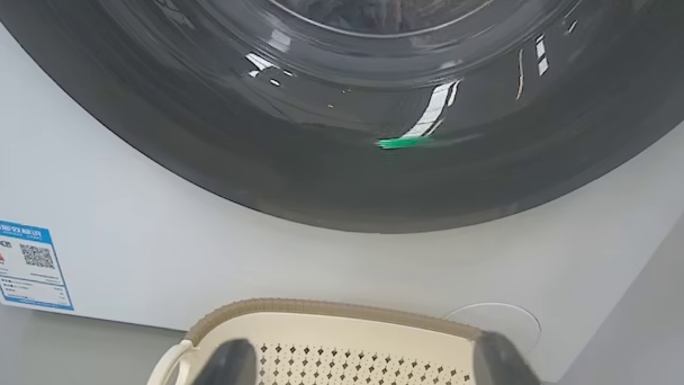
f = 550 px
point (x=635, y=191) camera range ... 40.1 centimetres
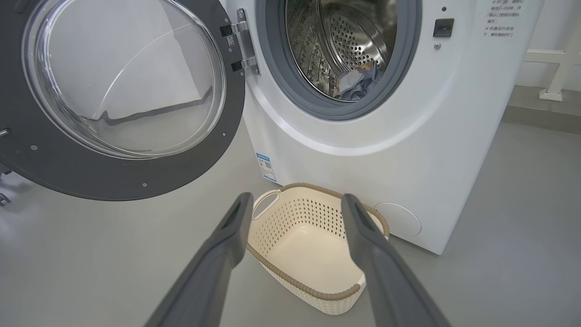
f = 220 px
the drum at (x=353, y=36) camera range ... 62.1 centimetres
